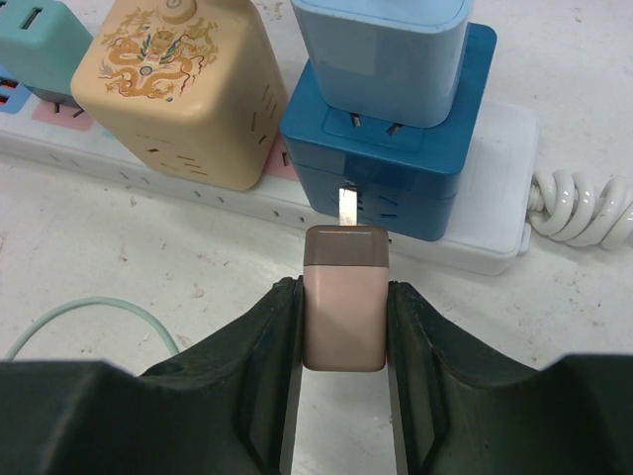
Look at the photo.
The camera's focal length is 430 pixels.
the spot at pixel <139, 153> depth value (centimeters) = 18
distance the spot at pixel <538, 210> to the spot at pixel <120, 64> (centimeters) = 18
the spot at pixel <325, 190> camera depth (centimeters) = 16
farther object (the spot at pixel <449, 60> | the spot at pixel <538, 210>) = spot at pixel <538, 210>
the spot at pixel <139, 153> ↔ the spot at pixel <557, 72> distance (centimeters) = 22
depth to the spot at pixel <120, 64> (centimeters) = 15
